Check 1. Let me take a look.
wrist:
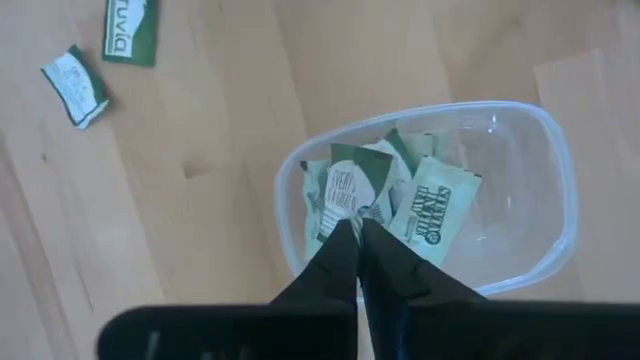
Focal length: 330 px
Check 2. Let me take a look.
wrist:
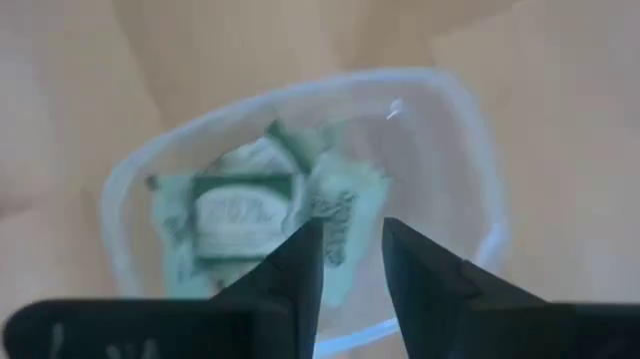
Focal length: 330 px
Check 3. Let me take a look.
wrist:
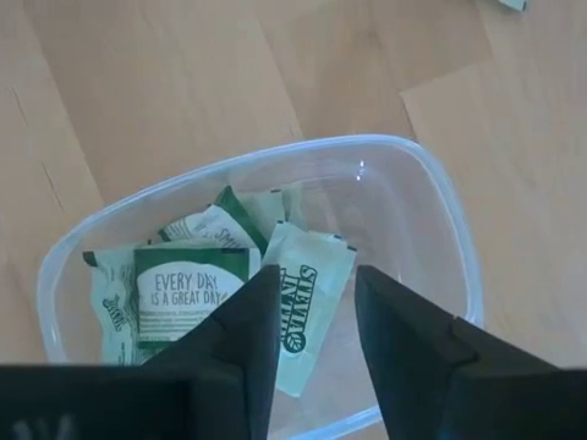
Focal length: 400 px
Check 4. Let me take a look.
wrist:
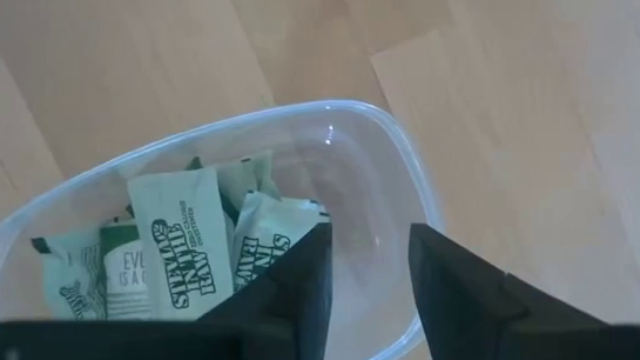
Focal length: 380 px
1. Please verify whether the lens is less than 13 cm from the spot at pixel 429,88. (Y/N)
N
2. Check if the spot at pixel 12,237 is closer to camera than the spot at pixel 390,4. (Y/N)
Y
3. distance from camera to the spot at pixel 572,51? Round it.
approx. 19 cm
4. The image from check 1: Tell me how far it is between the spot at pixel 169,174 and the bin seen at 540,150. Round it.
approx. 25 cm
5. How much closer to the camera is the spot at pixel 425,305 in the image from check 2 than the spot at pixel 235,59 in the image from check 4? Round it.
10 cm
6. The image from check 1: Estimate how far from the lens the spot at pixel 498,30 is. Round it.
approx. 19 cm
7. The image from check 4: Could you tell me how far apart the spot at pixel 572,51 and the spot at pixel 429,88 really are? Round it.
approx. 8 cm
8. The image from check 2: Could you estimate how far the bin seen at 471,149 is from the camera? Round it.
approx. 17 cm
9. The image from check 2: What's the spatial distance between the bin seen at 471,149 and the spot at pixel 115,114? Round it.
approx. 18 cm
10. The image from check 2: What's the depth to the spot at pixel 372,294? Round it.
approx. 17 cm
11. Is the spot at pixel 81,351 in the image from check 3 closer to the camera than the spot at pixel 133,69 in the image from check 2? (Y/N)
Y
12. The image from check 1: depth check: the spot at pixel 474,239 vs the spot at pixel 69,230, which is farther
the spot at pixel 69,230
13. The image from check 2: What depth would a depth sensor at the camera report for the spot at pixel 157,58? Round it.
approx. 16 cm
